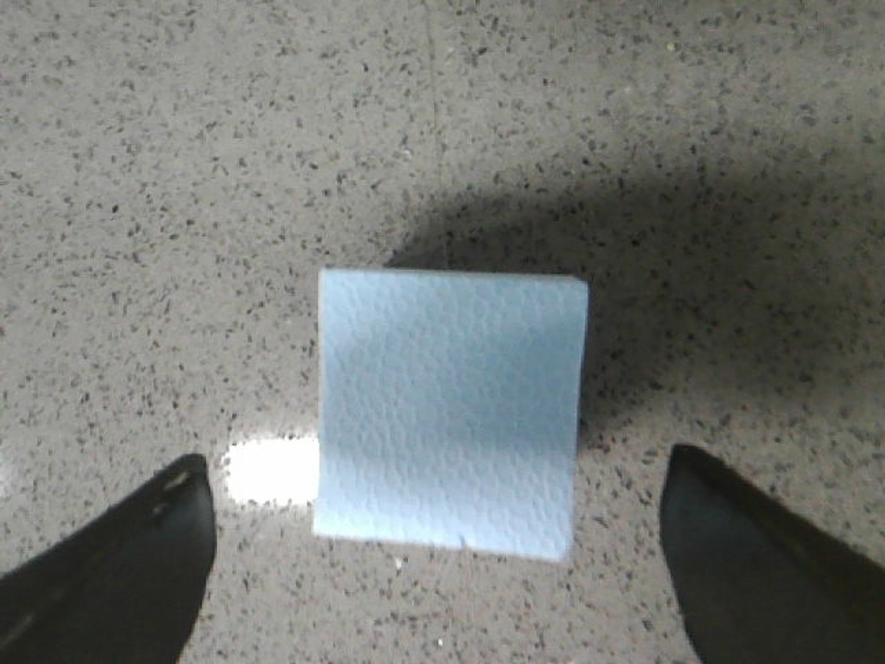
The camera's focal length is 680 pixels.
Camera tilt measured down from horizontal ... 80°
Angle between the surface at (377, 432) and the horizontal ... 2°
